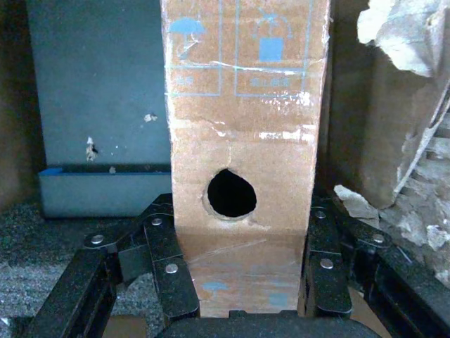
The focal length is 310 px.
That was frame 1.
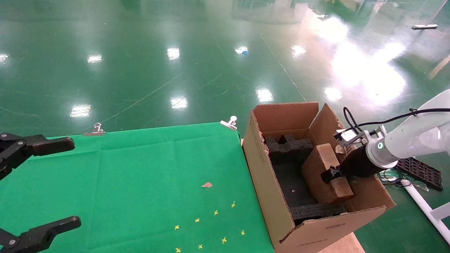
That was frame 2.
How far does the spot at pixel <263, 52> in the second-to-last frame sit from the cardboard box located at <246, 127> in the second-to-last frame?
2.3cm
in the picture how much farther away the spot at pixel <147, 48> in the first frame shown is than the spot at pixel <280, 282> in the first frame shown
17.5cm
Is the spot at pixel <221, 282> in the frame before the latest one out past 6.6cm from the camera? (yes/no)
yes
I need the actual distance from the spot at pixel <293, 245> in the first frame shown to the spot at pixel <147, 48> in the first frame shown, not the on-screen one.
25.1cm
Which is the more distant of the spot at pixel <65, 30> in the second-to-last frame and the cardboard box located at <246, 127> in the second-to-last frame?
the spot at pixel <65, 30> in the second-to-last frame
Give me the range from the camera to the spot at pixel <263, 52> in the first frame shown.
9.2cm
